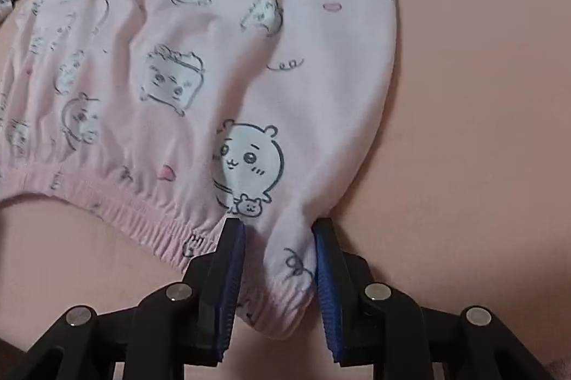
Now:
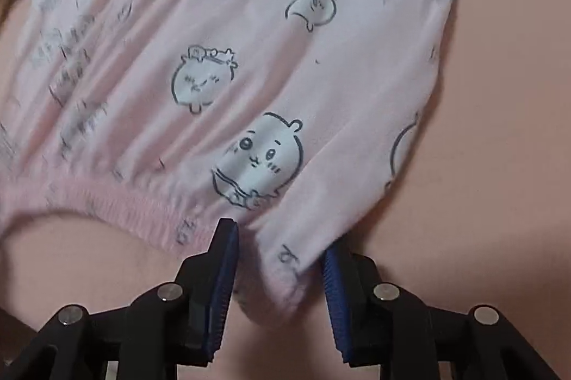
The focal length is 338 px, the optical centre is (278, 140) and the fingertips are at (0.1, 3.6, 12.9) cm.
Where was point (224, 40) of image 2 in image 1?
[191, 51]
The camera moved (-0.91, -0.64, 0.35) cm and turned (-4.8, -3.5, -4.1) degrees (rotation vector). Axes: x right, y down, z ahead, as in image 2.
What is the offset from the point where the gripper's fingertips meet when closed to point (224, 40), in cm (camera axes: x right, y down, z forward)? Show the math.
In image 1: (191, 51)
Lens distortion: too large to triangulate
Depth ≈ 15.9 cm
Right of the camera ≈ -2.7 cm
Down from the camera ≈ -4.9 cm
From the fingertips = (right, down, depth) - fingertips = (-2.7, -4.9, 15.9) - (0.1, 3.6, 12.9) = (-2.8, -8.5, 3.0) cm
Between the fingers? no
